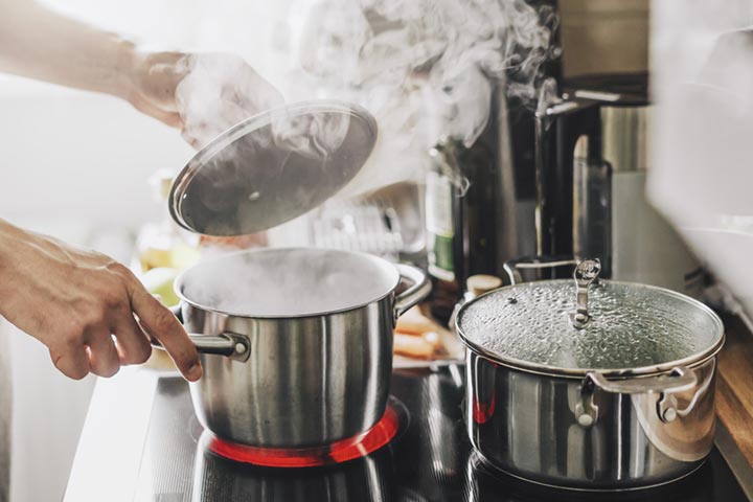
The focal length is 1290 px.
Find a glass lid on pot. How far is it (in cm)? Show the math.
Position in the image: (590, 327)
Edges: (456, 321), (722, 332)
Size in the image = sqrt((722 - 456)**2 + (332 - 321)**2) = 266 px
Real size ~ 24.9 cm
Depth = focal length * real size / size in the image = 1290 * 24.9 / 266 = 120.8 cm
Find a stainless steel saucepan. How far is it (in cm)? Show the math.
Position in the image: (591, 382)
Edges: (468, 365), (712, 396)
Size in the image = sqrt((712 - 468)**2 + (396 - 365)**2) = 246 px
Real size ~ 22.3 cm
Depth = focal length * real size / size in the image = 1290 * 22.3 / 246 = 116.9 cm
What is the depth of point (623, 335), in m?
1.185
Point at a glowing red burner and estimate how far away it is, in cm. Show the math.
Position in the image: (316, 452)
Edges: (211, 450), (395, 433)
Size in the image = sqrt((395 - 211)**2 + (450 - 433)**2) = 185 px
Real size ~ 18.8 cm
Depth = focal length * real size / size in the image = 1290 * 18.8 / 185 = 131.1 cm
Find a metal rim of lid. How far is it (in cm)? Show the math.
Position in the image: (603, 371)
Edges: (459, 336), (723, 340)
Size in the image = sqrt((723 - 459)**2 + (340 - 336)**2) = 264 px
Real size ~ 23.1 cm
Depth = focal length * real size / size in the image = 1290 * 23.1 / 264 = 112.9 cm
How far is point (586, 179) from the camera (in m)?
1.547
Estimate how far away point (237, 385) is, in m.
1.240
